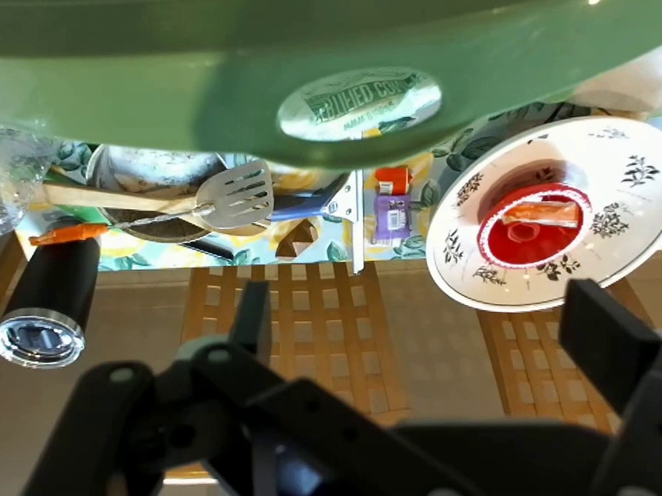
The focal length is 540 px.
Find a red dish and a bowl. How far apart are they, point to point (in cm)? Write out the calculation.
Red dish: pixel (523, 248), depth ~ 74.9 cm
Bowl: pixel (646, 207), depth ~ 72.4 cm
Gap across the image ~ 16.2 cm
Depth gap = 74.9 - 72.4 = 2.5 cm
Total distance = sqrt(gap across the image**2 + depth gap**2) = sqrt(16.2**2 + 2.5**2) = 16.4 cm
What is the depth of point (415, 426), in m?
0.097
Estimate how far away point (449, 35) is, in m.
0.134
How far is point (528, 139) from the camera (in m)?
0.604
